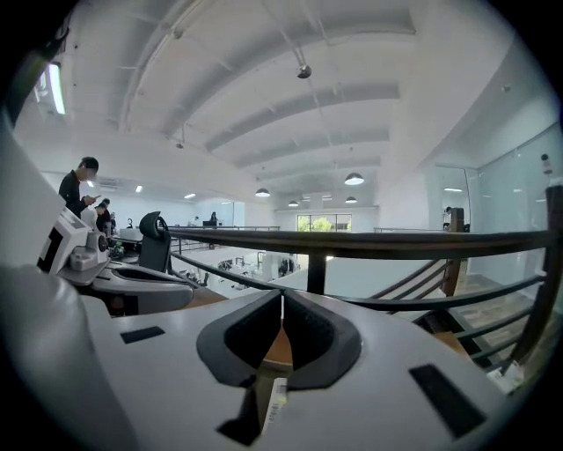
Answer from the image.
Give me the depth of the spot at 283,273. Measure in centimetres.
The camera is 685.7 centimetres from the spot at 283,273.
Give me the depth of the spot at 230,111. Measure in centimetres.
The camera is 244.5 centimetres from the spot at 230,111.
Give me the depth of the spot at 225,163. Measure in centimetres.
The camera is 461.8 centimetres from the spot at 225,163.
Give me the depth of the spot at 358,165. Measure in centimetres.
The camera is 416.4 centimetres from the spot at 358,165.
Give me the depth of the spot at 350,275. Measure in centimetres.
The camera is 162.8 centimetres from the spot at 350,275.
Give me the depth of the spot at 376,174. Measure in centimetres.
The camera is 438.0 centimetres from the spot at 376,174.
